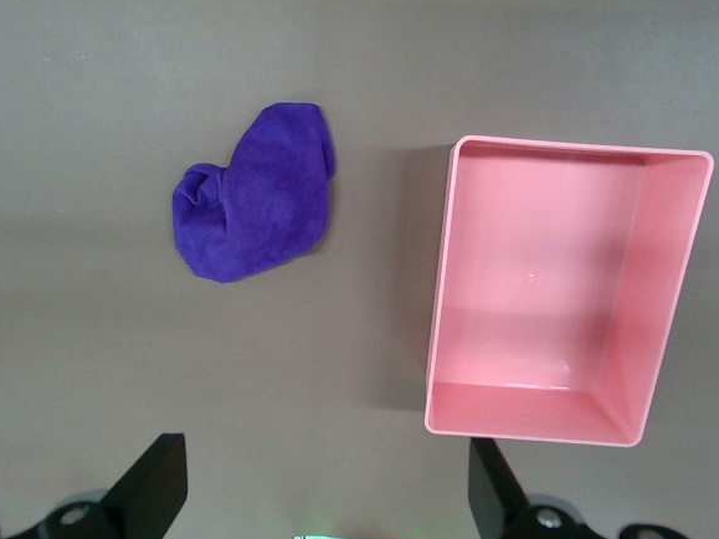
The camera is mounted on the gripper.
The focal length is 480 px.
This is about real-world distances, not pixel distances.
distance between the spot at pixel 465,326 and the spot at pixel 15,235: 573 mm
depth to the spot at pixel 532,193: 550 mm
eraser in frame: No
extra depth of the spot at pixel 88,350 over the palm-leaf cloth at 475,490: Not in the image
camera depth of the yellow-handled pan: Not found
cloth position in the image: 260,196
